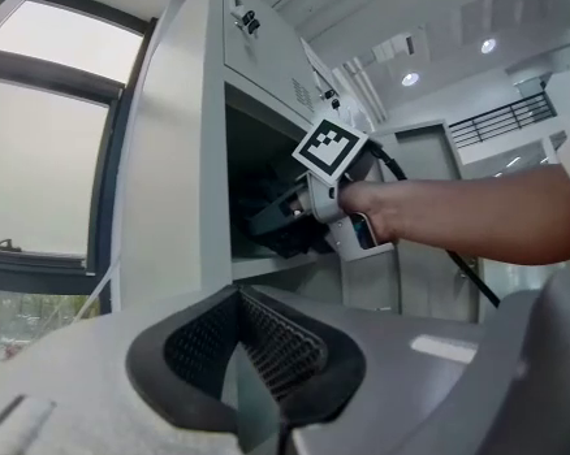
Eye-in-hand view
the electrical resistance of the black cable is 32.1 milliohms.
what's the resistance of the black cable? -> 32.1 milliohms
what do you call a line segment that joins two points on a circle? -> it's called a chord.
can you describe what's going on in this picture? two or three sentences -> someone's arm is holding a grey gripper device with a black-and-white marker on it, reaching into an open grey metal cabinet with dark stuff inside. another gripper's black textured jaws are in the foreground. there's a window on the left and ceiling lights at the upper right.
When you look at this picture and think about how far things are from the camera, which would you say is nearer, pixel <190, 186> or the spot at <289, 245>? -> pixel <190, 186>
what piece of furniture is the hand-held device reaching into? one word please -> cabinet
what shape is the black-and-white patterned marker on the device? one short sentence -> the marker is square.
